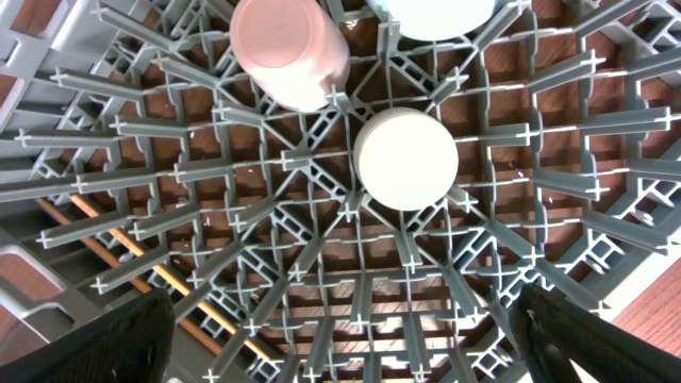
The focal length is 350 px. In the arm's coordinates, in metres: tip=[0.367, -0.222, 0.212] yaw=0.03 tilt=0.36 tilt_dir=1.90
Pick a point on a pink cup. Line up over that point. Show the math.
Pink cup: at (292, 52)
Where the gripper would land: (365, 210)
Error right in the picture: about -0.038 m
Error up in the picture: about 0.103 m
Picture right, in the arm's axes = (cos(yaw), sin(yaw)) = (cos(0.03), sin(0.03)) = (1.000, 0.030)
Picture up, in the arm's axes = (-sin(yaw), cos(yaw)) = (-0.030, 1.000)
Move = error right * picture right + error up * picture up = -0.038 * (1.000, 0.030) + 0.103 * (-0.030, 1.000) = (-0.041, 0.102) m
Goal = tip + move = (0.367, -0.222) + (-0.041, 0.102) = (0.326, -0.120) m
Length of the move = sqrt((-0.041)^2 + 0.102^2) = 0.110 m
Lined up before moving (within 0.02 m)? 0.110 >= 0.02, so no
